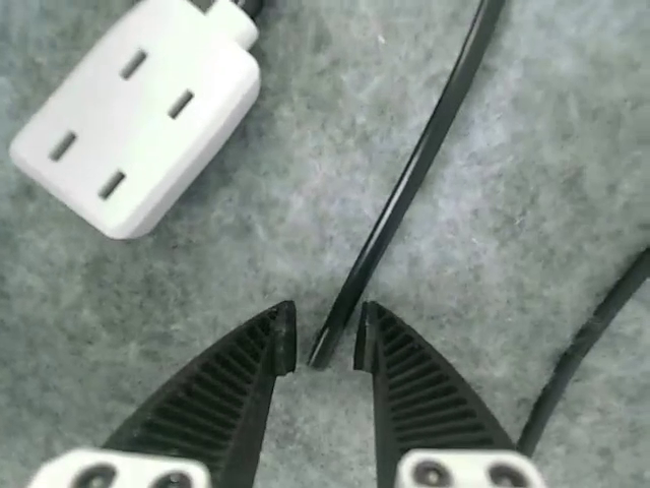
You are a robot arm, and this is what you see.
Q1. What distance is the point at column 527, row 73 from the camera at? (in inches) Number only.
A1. 4.7

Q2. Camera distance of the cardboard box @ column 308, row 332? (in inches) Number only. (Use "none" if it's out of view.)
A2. none

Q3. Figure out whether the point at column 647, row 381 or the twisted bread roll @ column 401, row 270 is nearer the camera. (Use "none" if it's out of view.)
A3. none

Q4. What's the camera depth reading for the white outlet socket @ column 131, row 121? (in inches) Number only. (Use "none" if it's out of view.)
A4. 4.3

